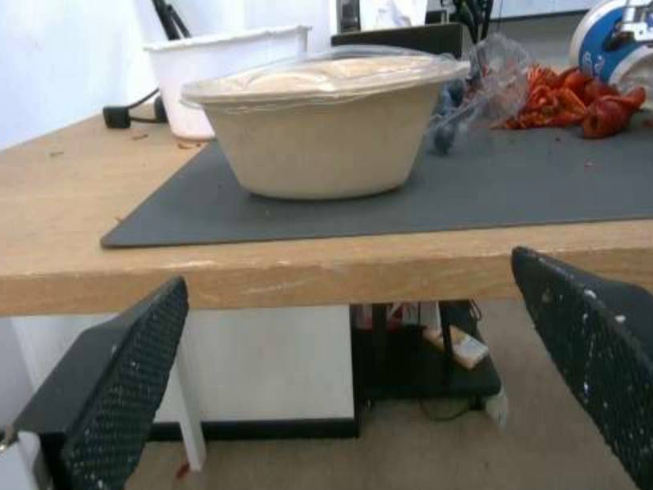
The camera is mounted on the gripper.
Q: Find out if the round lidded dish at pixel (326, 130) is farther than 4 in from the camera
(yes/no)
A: yes
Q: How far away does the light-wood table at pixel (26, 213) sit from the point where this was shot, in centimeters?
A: About 33.3 cm from the camera.
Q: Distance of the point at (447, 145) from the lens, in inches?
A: Approximately 14.0 in.
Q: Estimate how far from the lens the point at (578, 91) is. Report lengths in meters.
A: It's roughly 0.408 m from the lens.
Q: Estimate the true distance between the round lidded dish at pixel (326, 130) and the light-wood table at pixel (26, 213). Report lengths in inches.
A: About 11.1 in.
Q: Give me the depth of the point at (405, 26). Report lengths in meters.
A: 0.728 m from the camera.
